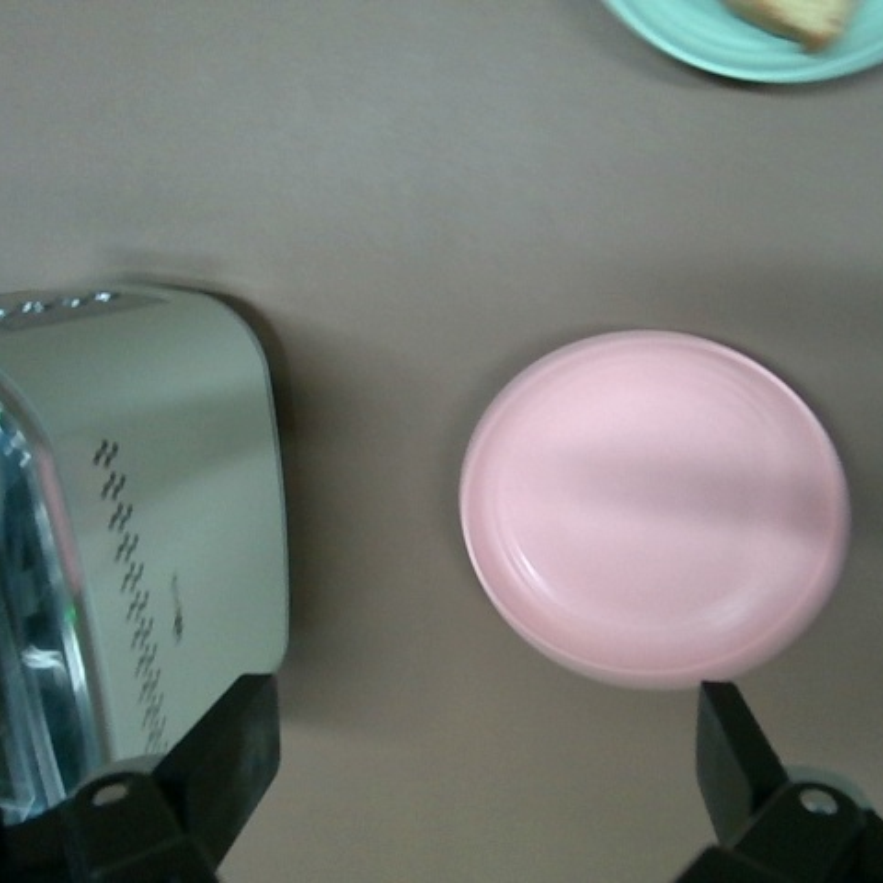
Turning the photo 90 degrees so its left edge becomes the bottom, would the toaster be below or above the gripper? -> below
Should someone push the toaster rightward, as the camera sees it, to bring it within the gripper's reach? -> yes
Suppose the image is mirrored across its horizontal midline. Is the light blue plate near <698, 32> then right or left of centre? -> right
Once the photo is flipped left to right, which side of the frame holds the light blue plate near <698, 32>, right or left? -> left
